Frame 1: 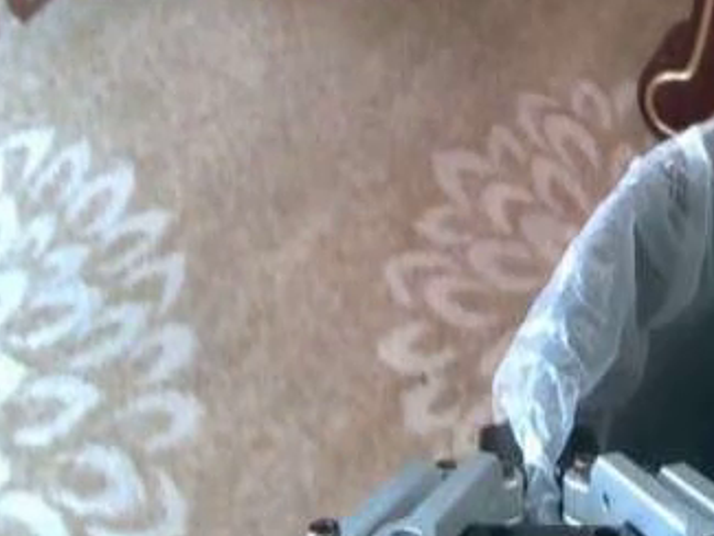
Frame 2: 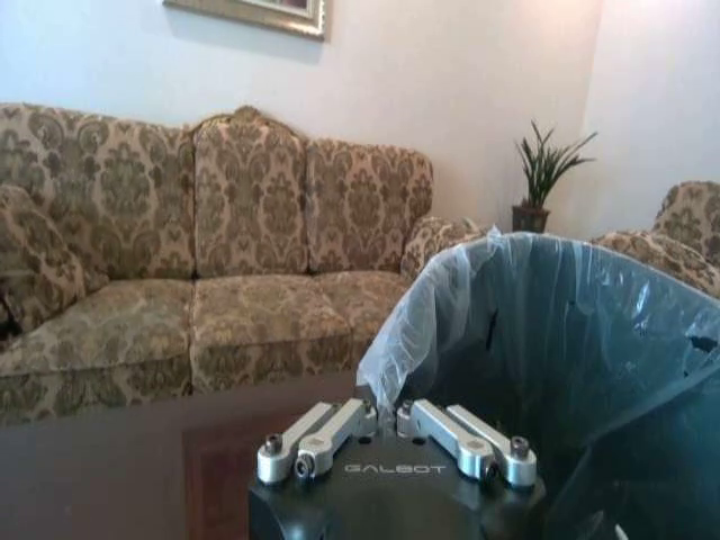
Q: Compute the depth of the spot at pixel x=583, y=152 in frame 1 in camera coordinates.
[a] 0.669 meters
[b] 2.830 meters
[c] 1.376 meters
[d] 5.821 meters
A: a
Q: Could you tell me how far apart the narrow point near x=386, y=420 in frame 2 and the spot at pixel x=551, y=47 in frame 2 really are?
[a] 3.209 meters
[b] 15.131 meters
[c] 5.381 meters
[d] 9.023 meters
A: a
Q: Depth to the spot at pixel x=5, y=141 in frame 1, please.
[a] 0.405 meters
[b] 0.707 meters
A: b
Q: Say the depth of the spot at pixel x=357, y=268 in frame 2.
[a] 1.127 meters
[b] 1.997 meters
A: b
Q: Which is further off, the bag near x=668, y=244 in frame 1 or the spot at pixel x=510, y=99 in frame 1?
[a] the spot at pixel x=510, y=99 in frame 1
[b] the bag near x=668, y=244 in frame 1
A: a
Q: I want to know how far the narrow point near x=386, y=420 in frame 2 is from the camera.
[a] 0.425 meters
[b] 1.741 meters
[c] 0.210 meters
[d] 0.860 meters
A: c
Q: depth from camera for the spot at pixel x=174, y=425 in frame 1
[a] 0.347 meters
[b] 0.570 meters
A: b
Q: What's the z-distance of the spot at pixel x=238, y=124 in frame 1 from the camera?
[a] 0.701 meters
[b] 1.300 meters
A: a
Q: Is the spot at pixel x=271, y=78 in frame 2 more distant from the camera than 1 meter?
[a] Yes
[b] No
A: a
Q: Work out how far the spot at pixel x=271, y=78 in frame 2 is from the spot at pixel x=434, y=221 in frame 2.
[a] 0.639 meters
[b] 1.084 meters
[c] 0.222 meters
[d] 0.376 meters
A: b
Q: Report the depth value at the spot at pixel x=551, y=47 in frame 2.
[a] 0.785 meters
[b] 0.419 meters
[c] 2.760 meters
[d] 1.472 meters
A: c
